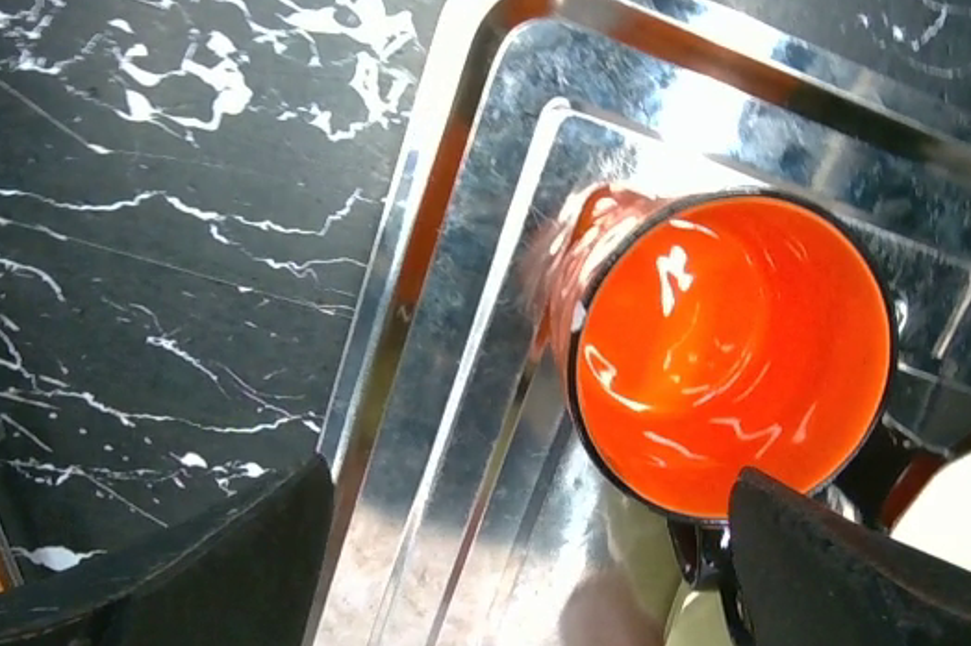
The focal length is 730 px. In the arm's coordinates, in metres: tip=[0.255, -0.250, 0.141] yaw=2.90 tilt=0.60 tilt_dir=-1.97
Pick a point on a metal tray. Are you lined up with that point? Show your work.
Metal tray: at (575, 71)
Spot straight below the gripper: (497, 350)
Error right in the picture ≈ 0.027 m
Error up in the picture ≈ 0.095 m
Picture right, in the arm's axes = (cos(yaw), sin(yaw)) = (cos(2.90), sin(2.90)) = (-0.971, 0.239)
Picture up, in the arm's axes = (-sin(yaw), cos(yaw)) = (-0.239, -0.971)
Move = error right · picture right + error up · picture up = 0.027 · (-0.971, 0.239) + 0.095 · (-0.239, -0.971) = (-0.049, -0.086) m
Goal = tip + move = (0.255, -0.250) + (-0.049, -0.086) = (0.206, -0.336) m
Length of the move = √((-0.049)² + (-0.086)²) = 0.099 m
Lined up (within 0.02 m)? 0.099 ≥ 0.02, so no
